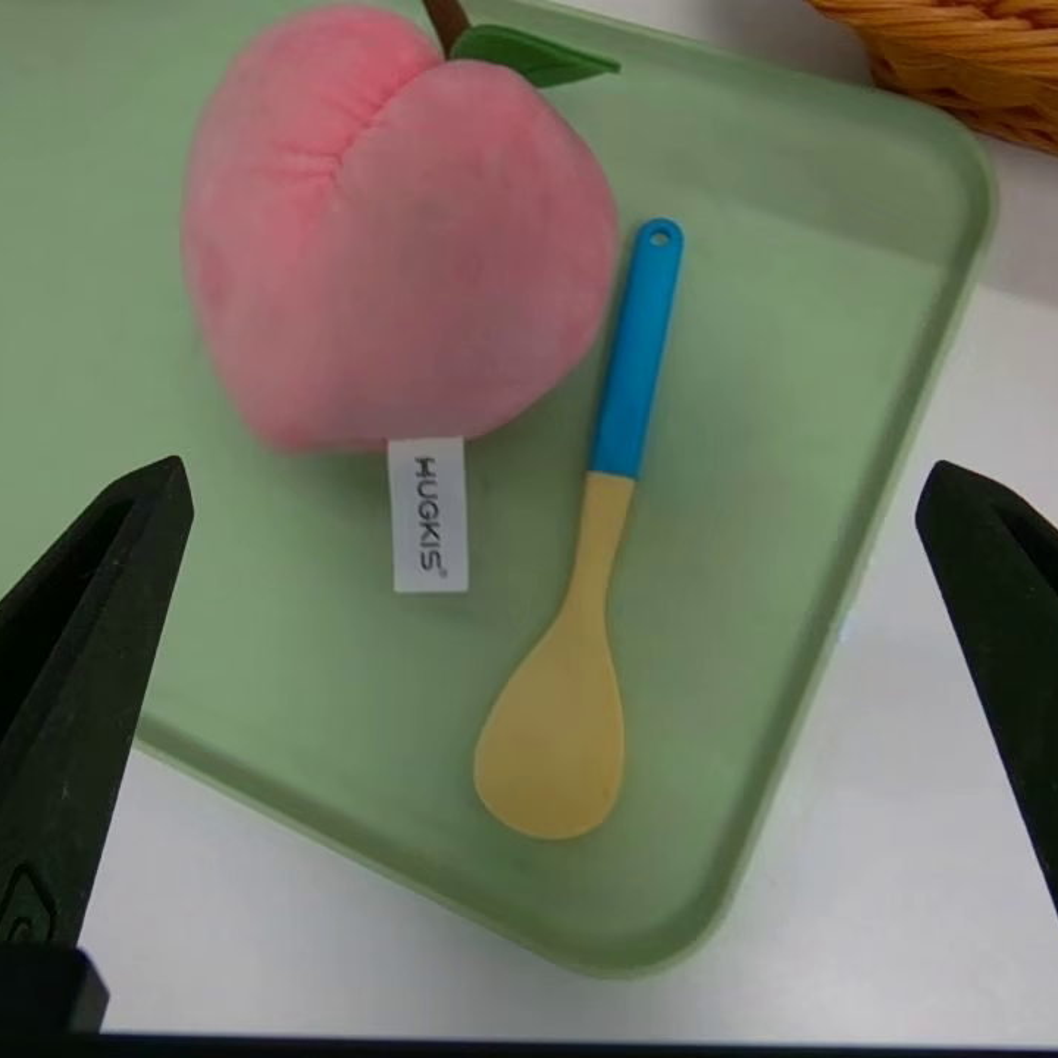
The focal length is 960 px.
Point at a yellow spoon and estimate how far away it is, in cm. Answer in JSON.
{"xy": [550, 751], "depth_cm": 27.1}
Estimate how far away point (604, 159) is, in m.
0.307
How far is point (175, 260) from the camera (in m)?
0.328
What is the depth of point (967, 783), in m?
0.258
